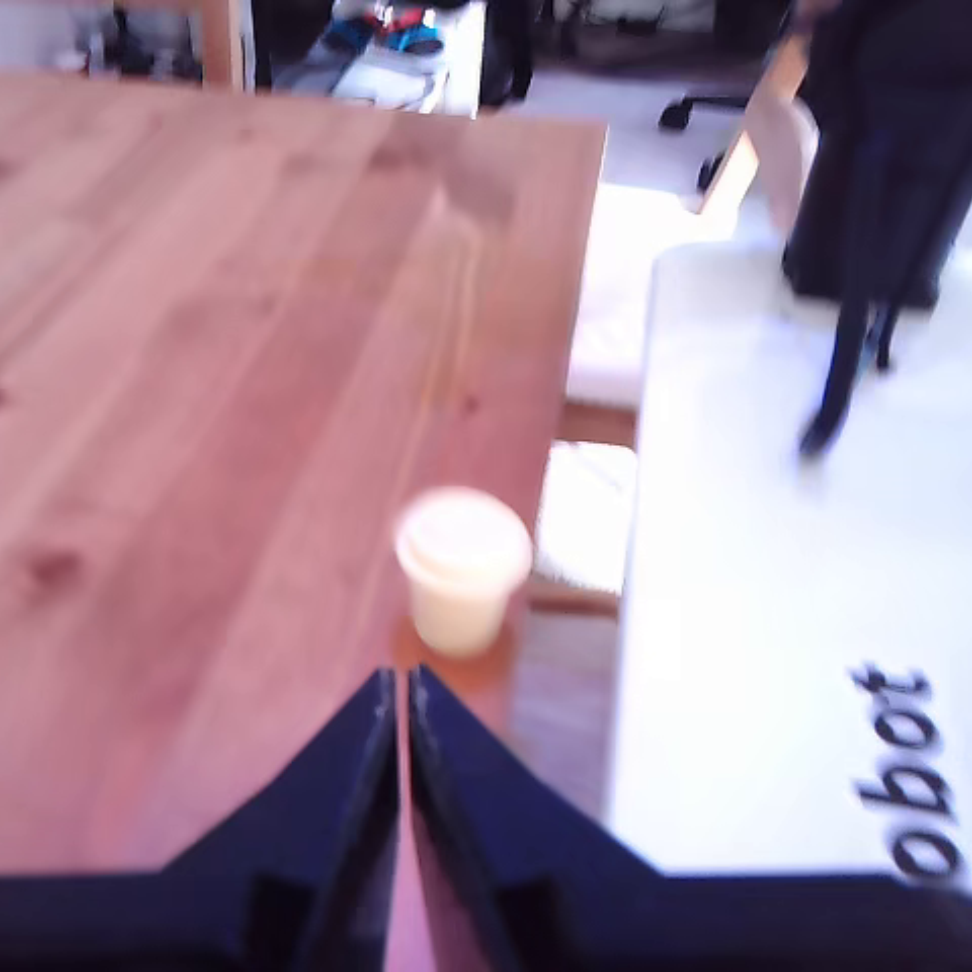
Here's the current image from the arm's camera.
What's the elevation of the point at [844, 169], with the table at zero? roughly 59 mm
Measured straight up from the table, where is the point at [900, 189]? roughly 57 mm
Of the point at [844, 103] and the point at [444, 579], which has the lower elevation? the point at [444, 579]
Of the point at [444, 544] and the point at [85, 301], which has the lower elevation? the point at [85, 301]
